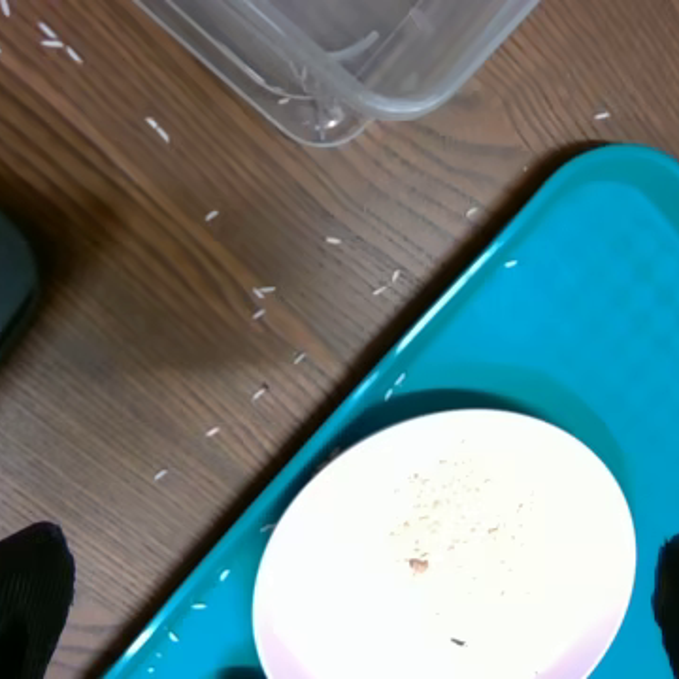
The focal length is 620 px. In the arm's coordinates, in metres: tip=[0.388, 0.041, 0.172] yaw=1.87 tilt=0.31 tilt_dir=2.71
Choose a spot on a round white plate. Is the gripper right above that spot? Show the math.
Round white plate: pixel (449, 564)
Where the gripper would land: (276, 329)
Gap right in the picture ≈ 0.080 m
Gap up in the picture ≈ -0.119 m
Picture right, in the arm's axes = (cos(yaw), sin(yaw)) = (cos(1.87), sin(1.87)) = (-0.295, 0.956)
Picture up, in the arm's axes = (-sin(yaw), cos(yaw)) = (-0.956, -0.295)
Move = gap right · picture right + gap up · picture up = 0.080 · (-0.295, 0.956) + (-0.119) · (-0.956, -0.295) = (0.090, 0.112) m
Target = tip + move = (0.388, 0.041) + (0.090, 0.112) = (0.478, 0.153) m
Length of the move = √(0.090² + 0.112²) = 0.144 m
Lined up (within 0.02 m)? 0.144 ≥ 0.02, so no
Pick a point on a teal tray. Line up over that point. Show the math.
Teal tray: pixel (617, 327)
Where the gripper would land: (276, 329)
Gap right in the picture ≈ 0.162 m
Gap up in the picture ≈ -0.004 m
Picture right, in the arm's axes = (cos(yaw), sin(yaw)) = (cos(1.87), sin(1.87)) = (-0.295, 0.956)
Picture up, in the arm's axes = (-sin(yaw), cos(yaw)) = (-0.956, -0.295)
Move = gap right · picture right + gap up · picture up = 0.162 · (-0.295, 0.956) + (-0.004) · (-0.956, -0.295) = (-0.044, 0.156) m
Target = tip + move = (0.388, 0.041) + (-0.044, 0.156) = (0.344, 0.197) m
Length of the move = √((-0.044)² + 0.156²) = 0.162 m
Already lined up (within 0.02 m)? 0.162 ≥ 0.02, so no
